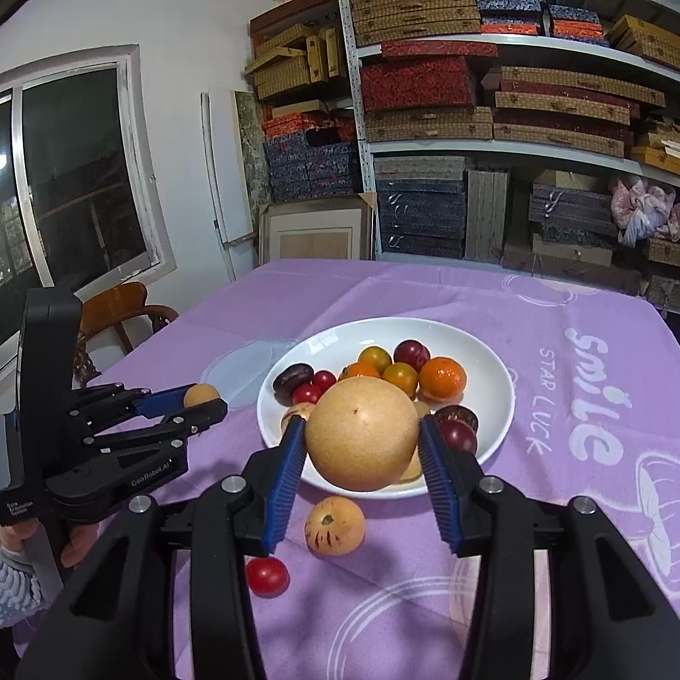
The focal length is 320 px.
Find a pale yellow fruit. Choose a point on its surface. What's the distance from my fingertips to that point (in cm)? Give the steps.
Where the fingertips would meet: at (363, 432), depth ≈ 12.9 cm
Pale yellow fruit: at (361, 430), depth ≈ 10.8 cm
Forward = object depth − fingertip depth = 10.8 − 12.9 = -2.1 cm
Right of the fingertips ≈ -0.1 cm
Down from the fingertips ≈ -0.7 cm
Straight-line distance = √(forward² + right² + down²) = √((-2.1)² + (-0.1)² + (-0.7)²) = 2.2 cm
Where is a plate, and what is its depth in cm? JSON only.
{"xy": [335, 348], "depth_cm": 40.9}
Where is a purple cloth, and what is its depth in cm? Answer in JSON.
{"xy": [611, 416], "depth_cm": 27.2}
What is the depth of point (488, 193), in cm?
113.1
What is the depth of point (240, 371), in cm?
42.8
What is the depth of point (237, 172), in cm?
140.3
